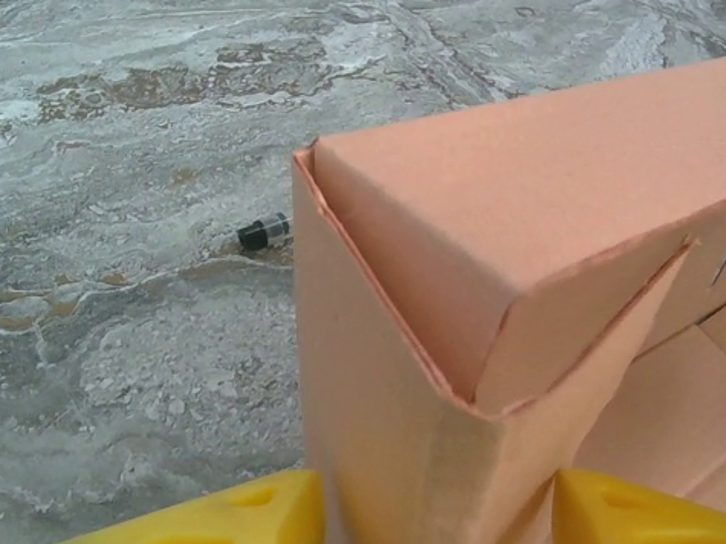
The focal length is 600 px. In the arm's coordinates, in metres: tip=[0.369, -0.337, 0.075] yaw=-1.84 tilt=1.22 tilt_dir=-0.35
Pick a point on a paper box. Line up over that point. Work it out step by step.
Paper box: at (549, 283)
Going straight down, the gripper lands at: (437, 503)
Error right in the image ≈ -0.001 m
Error up in the image ≈ -0.003 m
Image right, in the arm's axes = (cos(yaw), sin(yaw)) = (cos(-1.84), sin(-1.84)) = (-0.266, -0.964)
Image up, in the arm's axes = (-sin(yaw), cos(yaw)) = (0.964, -0.266)
Move = error right × image right + error up × image up = -0.001 × (-0.266, -0.964) + (-0.003) × (0.964, -0.266) = (-0.003, 0.002) m
New position = tip + move = (0.369, -0.337) + (-0.003, 0.002) = (0.366, -0.335) m
Length of the move = √((-0.003)² + 0.002²) = 0.004 m
Already lined up (within 0.02 m)? 0.004 < 0.02, so yes
